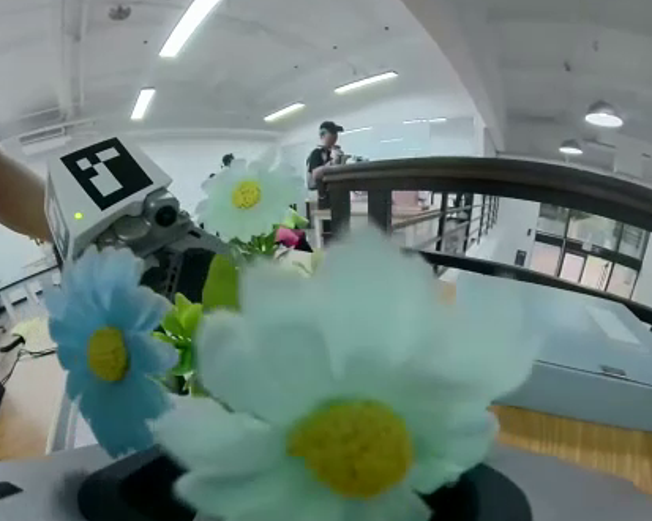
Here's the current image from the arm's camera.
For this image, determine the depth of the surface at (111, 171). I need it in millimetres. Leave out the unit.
146
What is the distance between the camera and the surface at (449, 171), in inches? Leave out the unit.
20.5
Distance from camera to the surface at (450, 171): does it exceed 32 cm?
yes
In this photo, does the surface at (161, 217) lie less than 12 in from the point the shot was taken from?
yes
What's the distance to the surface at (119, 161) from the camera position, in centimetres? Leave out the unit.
15.6
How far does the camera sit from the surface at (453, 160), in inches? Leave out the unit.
20.3
